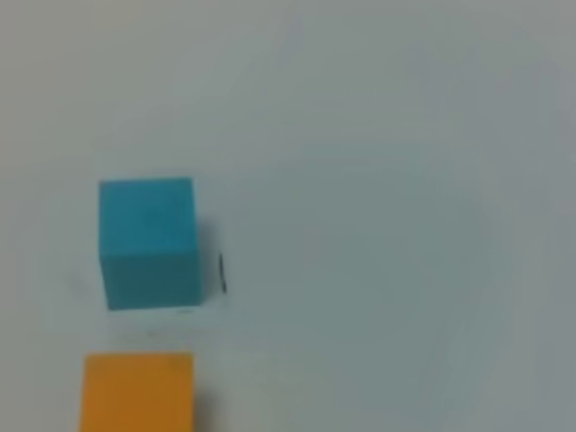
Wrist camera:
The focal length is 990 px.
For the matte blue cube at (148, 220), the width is 1.5 in.
